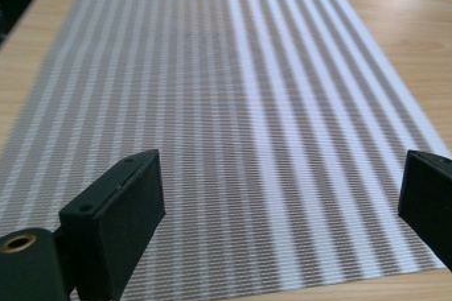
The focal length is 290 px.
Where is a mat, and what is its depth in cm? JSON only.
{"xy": [229, 122], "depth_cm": 20.5}
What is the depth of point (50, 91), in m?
0.198
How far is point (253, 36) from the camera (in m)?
0.276
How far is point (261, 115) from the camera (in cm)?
21.3
